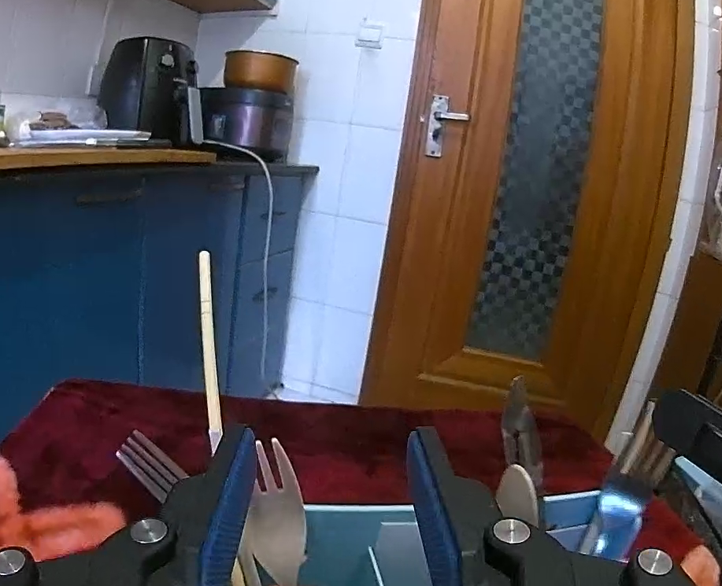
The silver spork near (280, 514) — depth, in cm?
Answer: 16.1 centimetres
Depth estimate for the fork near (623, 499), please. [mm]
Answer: 184 millimetres
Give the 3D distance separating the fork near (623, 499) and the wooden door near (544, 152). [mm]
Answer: 1278 millimetres
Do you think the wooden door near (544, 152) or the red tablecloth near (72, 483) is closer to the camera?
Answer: The red tablecloth
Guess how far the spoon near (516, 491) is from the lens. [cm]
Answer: 17.2 centimetres
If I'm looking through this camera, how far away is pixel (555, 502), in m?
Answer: 0.196 metres
